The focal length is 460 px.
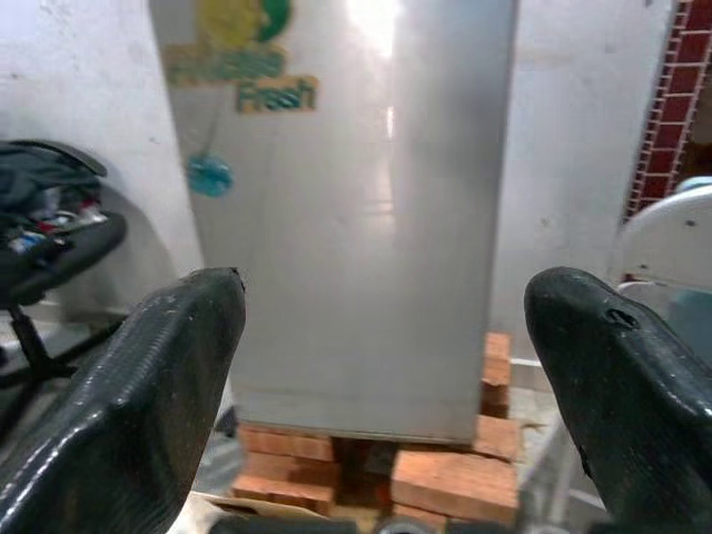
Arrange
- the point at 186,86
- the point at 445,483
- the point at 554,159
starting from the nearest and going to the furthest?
the point at 186,86 → the point at 445,483 → the point at 554,159

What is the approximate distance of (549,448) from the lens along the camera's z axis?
1019 mm

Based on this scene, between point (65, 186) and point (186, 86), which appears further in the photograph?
point (65, 186)

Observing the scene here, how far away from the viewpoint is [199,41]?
1.806ft

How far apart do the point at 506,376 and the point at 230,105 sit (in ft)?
2.48

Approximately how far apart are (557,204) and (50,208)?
3.769 ft

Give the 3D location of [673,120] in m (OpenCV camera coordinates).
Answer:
(0.600, -0.278, 0.847)

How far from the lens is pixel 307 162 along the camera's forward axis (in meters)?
0.60

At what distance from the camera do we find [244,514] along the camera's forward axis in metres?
0.88

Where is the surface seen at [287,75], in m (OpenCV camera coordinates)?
(-0.087, -0.236, 0.551)

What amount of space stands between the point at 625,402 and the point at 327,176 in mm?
559

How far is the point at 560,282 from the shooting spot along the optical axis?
0.09 meters

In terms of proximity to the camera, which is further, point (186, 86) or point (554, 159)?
point (554, 159)

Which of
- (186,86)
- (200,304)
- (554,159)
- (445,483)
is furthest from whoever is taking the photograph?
(554,159)

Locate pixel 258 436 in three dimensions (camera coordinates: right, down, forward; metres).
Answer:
(-0.211, 0.360, 0.950)

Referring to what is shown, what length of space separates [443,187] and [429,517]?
1.881 ft

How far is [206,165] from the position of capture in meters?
0.62

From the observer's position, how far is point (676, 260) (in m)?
0.53

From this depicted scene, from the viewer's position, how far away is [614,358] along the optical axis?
2.84 inches

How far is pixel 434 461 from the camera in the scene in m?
0.80

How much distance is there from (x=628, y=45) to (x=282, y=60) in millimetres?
686

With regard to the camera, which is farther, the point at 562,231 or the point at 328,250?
the point at 562,231

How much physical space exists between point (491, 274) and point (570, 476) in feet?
1.24
